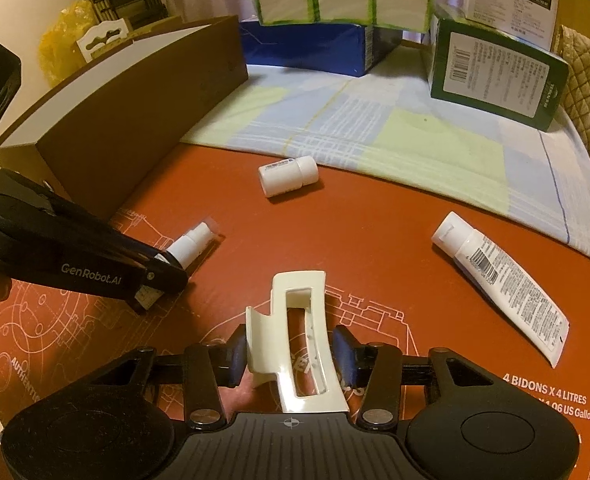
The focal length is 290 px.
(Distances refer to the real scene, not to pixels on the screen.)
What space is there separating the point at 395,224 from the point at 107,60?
54.5 cm

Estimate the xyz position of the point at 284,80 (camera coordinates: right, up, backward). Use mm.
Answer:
(-16, 246, -409)

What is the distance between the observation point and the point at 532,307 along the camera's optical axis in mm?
159

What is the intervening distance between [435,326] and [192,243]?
0.591 ft

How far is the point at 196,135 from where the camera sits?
0.335 m

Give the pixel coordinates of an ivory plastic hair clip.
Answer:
[295, 338]

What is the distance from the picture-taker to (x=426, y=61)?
0.402m

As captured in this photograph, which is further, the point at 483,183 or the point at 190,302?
the point at 483,183

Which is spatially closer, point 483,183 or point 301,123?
point 483,183

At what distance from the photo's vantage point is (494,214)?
222mm

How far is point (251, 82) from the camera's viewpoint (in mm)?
419

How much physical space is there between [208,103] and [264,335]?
344 millimetres

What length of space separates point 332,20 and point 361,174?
26.8cm

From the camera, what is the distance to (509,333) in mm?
158

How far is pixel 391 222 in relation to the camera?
0.743 feet

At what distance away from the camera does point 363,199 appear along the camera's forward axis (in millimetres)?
244

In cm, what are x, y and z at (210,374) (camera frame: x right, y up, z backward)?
(-2.3, -3.7, -7.3)

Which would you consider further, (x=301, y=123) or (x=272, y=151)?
(x=301, y=123)
